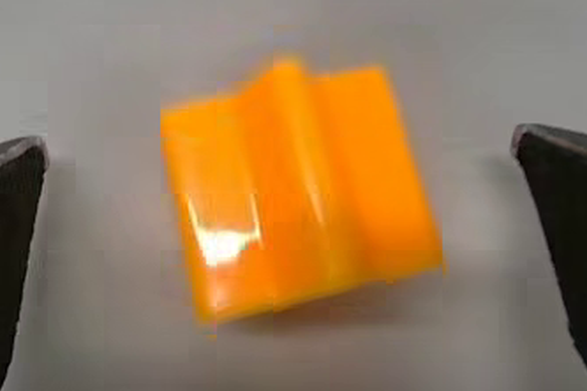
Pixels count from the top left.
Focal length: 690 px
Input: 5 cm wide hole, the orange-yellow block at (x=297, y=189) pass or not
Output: Yes.
